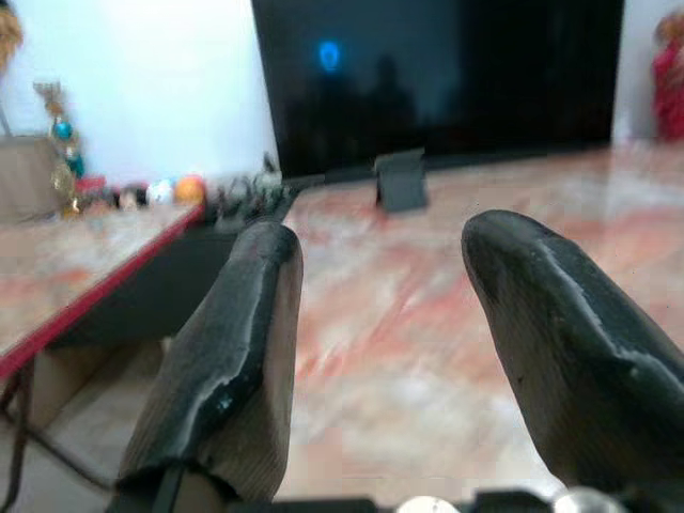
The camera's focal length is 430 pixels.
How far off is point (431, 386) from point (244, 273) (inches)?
9.6 in
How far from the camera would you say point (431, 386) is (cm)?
28.6 cm
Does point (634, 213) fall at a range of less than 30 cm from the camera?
no
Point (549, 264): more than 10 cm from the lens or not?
no
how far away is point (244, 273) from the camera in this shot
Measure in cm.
7.2 cm
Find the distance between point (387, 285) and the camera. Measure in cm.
43.9 cm
